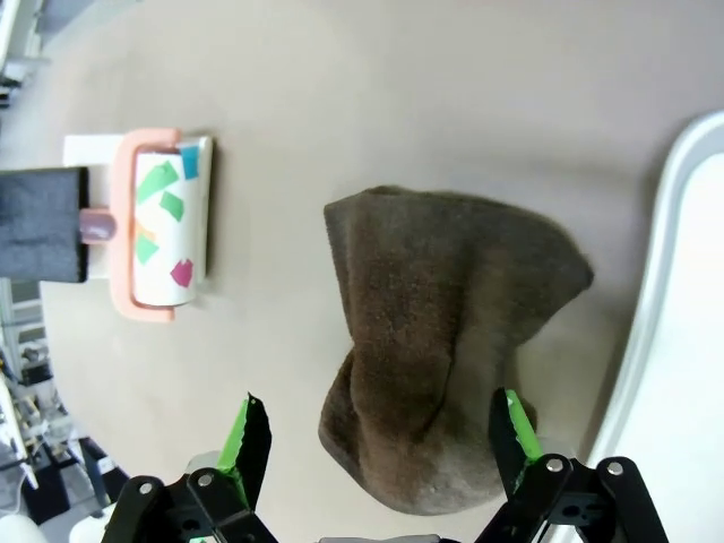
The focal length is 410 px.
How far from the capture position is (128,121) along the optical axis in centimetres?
34.4

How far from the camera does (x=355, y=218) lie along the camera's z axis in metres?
0.21

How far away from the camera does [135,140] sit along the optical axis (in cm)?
24.1

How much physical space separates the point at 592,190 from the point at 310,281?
171 millimetres

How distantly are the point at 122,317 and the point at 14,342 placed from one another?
164.7 centimetres

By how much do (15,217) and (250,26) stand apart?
22.3cm

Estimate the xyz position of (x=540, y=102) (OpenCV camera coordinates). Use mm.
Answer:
(86, -86, 176)

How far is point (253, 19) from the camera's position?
0.25 m

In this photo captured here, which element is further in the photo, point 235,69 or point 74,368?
point 74,368

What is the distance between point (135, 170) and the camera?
24.4 cm

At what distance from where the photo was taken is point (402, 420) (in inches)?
7.78

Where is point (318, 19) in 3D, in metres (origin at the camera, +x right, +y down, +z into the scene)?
(-0.028, -0.166, 0.228)

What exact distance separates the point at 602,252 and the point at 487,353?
74 millimetres

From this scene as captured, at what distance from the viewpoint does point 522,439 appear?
10.0 centimetres

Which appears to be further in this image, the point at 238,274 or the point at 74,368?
the point at 74,368

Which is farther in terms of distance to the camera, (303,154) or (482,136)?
(303,154)

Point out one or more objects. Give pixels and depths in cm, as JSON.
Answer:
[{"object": "cloth", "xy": [440, 341], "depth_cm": 19.1}]

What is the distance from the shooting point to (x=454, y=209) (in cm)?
19.0
